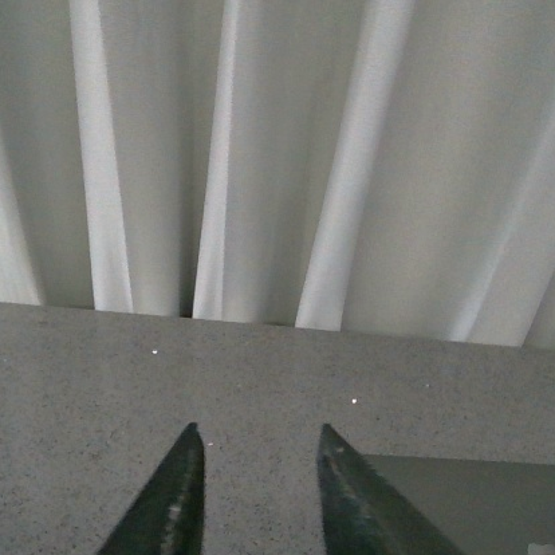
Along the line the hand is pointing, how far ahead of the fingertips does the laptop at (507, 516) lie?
213 millimetres.
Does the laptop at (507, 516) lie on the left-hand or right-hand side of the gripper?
Right.
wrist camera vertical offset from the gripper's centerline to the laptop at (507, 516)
Down 271 millimetres.
